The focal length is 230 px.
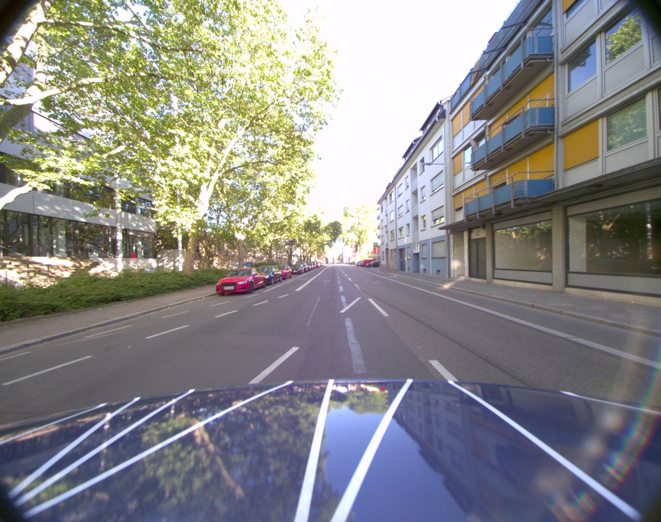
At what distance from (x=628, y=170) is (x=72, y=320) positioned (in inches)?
699

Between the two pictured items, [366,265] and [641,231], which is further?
[366,265]

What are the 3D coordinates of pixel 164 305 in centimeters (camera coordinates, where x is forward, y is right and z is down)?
(993, -715, 178)

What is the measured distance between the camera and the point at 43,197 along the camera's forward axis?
1719cm

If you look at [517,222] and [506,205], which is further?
[517,222]

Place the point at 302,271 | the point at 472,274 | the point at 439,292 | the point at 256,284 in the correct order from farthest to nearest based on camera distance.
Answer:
1. the point at 302,271
2. the point at 472,274
3. the point at 256,284
4. the point at 439,292

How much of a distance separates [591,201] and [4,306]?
17774 millimetres

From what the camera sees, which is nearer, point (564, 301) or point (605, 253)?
point (564, 301)

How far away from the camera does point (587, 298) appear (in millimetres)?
8044

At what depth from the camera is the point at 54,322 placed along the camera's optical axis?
7.06 m

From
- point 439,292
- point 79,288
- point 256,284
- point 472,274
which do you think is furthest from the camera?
point 472,274

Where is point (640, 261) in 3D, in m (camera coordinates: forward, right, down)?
(12.70, 16.89, -0.13)

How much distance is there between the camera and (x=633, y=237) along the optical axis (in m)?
12.7

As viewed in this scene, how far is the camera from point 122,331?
651cm

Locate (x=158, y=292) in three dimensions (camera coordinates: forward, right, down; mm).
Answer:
(11453, -8554, 1447)

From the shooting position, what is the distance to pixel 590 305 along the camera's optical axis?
7387 millimetres

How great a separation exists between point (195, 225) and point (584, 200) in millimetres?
18513

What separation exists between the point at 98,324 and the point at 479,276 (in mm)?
17473

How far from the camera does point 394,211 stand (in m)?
33.8

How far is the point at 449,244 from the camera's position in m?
17.5

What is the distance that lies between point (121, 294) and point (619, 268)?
81.1 ft

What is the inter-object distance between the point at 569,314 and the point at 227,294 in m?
13.1

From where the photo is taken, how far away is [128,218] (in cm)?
2418
